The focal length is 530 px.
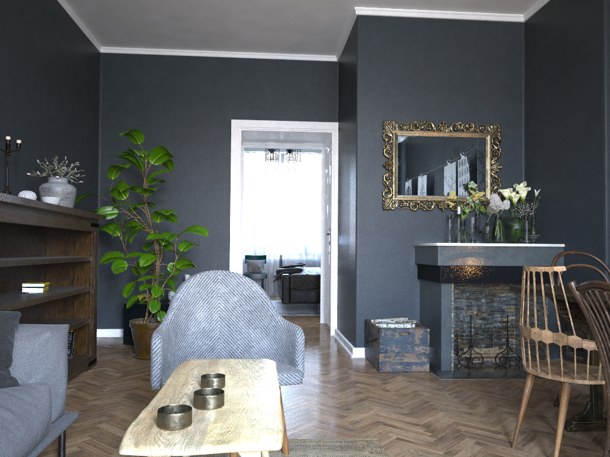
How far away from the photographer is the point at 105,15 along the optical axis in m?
4.73

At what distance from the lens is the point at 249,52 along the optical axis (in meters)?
5.60

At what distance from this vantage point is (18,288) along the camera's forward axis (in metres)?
3.61

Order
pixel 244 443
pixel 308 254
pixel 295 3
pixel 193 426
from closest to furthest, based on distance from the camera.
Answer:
1. pixel 244 443
2. pixel 193 426
3. pixel 295 3
4. pixel 308 254

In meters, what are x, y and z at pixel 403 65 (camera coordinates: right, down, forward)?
(0.86, -1.50, 4.59)

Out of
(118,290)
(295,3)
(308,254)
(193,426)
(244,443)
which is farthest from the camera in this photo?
(308,254)

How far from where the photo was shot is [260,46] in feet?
17.8

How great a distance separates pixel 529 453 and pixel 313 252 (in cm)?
784

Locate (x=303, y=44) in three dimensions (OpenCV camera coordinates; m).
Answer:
(-0.02, -1.96, 5.38)

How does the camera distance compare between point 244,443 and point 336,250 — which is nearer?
point 244,443

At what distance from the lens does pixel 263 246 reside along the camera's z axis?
1008 cm

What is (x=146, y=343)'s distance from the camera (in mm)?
4289

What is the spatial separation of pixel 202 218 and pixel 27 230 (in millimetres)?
2030

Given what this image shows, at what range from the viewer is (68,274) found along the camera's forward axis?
13.4 feet

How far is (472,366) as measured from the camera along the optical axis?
13.6 ft

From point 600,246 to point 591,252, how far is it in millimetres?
102

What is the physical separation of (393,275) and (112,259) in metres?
2.45

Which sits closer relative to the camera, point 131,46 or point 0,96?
point 0,96

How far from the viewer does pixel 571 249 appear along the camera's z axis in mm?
3940

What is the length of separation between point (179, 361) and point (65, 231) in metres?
2.27

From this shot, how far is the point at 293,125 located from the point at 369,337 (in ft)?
8.14

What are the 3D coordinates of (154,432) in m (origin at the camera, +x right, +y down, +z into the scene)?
(-0.30, 0.39, 1.06)

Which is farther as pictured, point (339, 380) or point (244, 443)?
point (339, 380)
